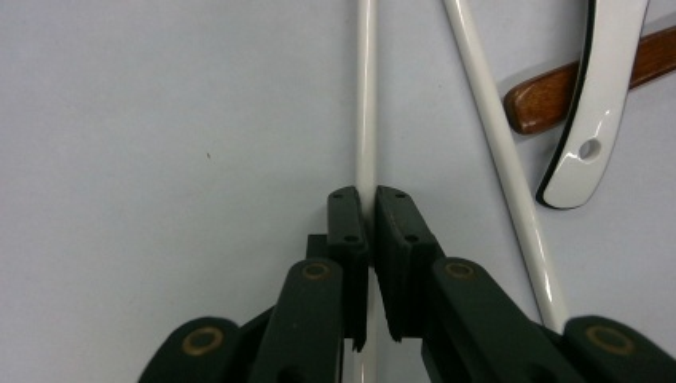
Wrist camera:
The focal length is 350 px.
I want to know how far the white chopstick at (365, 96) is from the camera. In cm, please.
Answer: 11.0 cm
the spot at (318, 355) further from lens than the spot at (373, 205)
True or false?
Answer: False
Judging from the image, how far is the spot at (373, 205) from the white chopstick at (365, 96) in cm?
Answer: 3.6 cm
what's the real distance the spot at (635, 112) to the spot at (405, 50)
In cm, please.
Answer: 7.9 cm
